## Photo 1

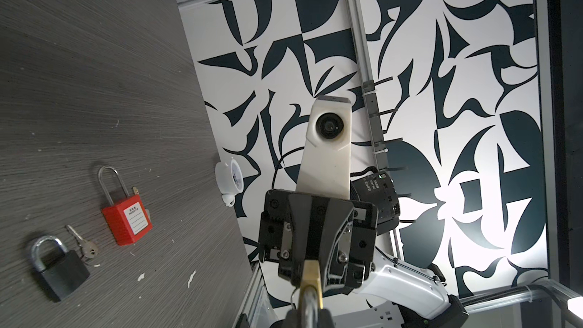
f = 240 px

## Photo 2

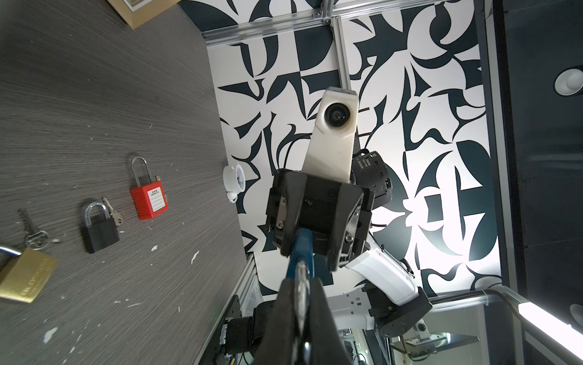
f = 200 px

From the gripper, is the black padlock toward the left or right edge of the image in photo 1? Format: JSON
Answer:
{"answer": "left"}
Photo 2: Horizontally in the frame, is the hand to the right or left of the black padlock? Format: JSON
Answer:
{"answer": "right"}
